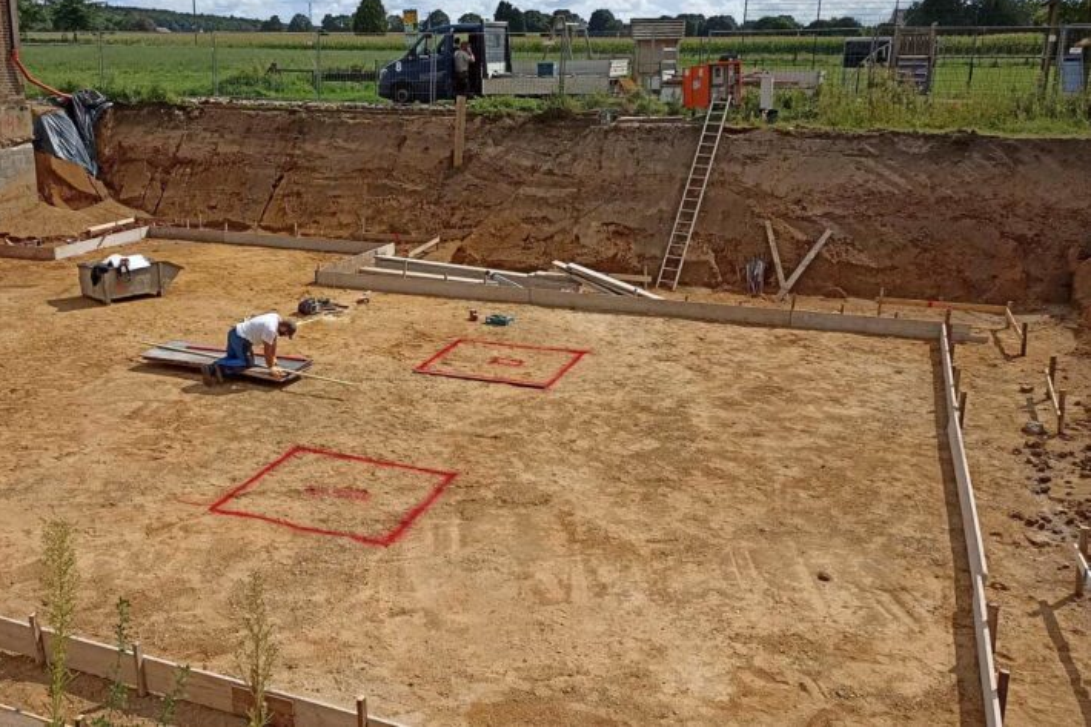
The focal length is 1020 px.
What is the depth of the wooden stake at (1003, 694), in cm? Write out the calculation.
Edge pixels: (1006, 670), (1002, 726)
True size ≈ 36.7 cm
Size in the image = √((1006 - 1002)² + (726 - 670)²) = 56 px
Distance from the camera = focal length × true size / size in the image = 1020 × 36.7 / 56 = 668.5 cm
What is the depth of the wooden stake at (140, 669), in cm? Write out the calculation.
Edge pixels: (137, 642), (144, 695)
True size ≈ 37.0 cm
Size in the image = √((144 - 137)² + (695 - 642)²) = 53 px
Distance from the camera = focal length × true size / size in the image = 1020 × 37.0 / 53 = 712.1 cm
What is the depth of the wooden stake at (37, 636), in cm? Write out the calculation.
Edge pixels: (33, 613), (42, 664)
True size ≈ 37.8 cm
Size in the image = √((42 - 33)² + (664 - 613)²) = 52 px
Distance from the camera = focal length × true size / size in the image = 1020 × 37.8 / 52 = 741.5 cm
